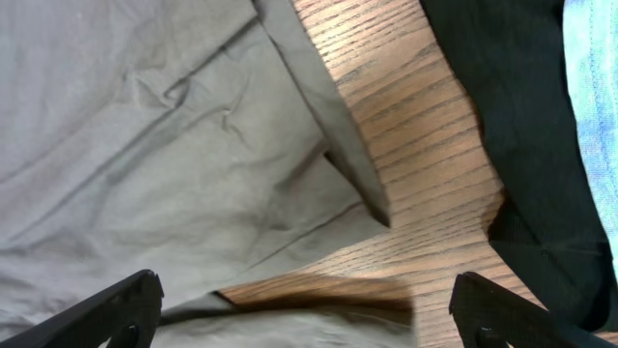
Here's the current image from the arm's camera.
Q: If something struck the black garment at <498, 35> on its left as seen in the photo, would the black garment at <498, 35> move toward the middle or the edge of the frame?
A) the edge
B) the middle
A: A) the edge
Q: Which side, right or left, should the arm veer to avoid clipping the cloth at <177, 121>?
A) left
B) right
A: B) right
Q: Sliding the cloth at <177, 121> straight sideways out of the frame, which way is the longer trip, right or left?
A) left
B) right
A: B) right
